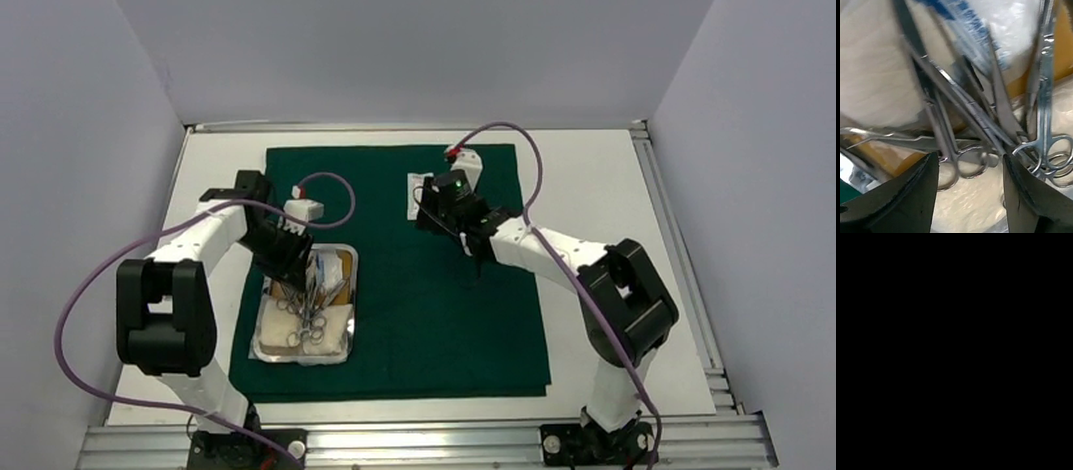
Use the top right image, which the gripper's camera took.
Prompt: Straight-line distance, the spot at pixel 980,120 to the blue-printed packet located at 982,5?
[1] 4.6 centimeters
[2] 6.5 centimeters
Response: [2] 6.5 centimeters

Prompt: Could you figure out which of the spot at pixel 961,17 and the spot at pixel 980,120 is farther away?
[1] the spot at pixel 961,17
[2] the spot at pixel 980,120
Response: [2] the spot at pixel 980,120

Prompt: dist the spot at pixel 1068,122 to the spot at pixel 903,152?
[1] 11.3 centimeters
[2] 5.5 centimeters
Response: [1] 11.3 centimeters

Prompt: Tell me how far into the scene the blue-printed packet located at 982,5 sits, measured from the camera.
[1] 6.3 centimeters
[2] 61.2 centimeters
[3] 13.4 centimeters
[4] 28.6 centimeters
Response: [3] 13.4 centimeters

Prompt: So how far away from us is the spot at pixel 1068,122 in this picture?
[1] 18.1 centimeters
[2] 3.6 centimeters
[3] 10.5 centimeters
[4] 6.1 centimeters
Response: [1] 18.1 centimeters

